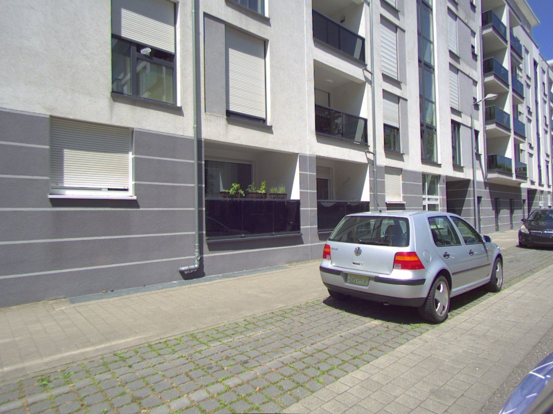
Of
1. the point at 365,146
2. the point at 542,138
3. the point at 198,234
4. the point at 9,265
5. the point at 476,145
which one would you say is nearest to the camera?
the point at 9,265

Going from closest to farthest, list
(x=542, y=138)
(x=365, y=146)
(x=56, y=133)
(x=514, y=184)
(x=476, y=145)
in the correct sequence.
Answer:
(x=56, y=133), (x=365, y=146), (x=476, y=145), (x=514, y=184), (x=542, y=138)

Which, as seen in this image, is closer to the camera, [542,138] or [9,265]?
[9,265]

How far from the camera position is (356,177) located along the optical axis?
12.7 metres

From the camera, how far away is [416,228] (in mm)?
4577

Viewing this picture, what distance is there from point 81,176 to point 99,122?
3.33 feet

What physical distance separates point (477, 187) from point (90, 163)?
19358 mm

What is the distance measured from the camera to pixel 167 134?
704 cm

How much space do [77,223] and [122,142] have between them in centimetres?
173

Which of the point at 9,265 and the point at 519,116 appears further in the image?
the point at 519,116

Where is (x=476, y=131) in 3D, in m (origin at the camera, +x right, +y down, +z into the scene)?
(11.13, -4.04, 19.51)

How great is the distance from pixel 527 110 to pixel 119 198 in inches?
1272

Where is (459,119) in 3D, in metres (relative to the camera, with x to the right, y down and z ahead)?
(9.46, -4.37, 18.05)

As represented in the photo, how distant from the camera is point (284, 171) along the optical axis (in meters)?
10.2

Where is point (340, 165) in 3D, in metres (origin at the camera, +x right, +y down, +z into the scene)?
(2.44, -1.52, 13.18)

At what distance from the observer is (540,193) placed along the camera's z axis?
2999 cm

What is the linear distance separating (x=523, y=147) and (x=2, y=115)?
3175 cm

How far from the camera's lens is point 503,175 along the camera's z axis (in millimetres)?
21188

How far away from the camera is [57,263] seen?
18.5 feet

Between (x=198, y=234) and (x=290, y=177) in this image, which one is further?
(x=290, y=177)

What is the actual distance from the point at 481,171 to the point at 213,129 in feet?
58.8

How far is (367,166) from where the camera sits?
1235cm

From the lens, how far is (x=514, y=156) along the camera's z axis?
2278cm
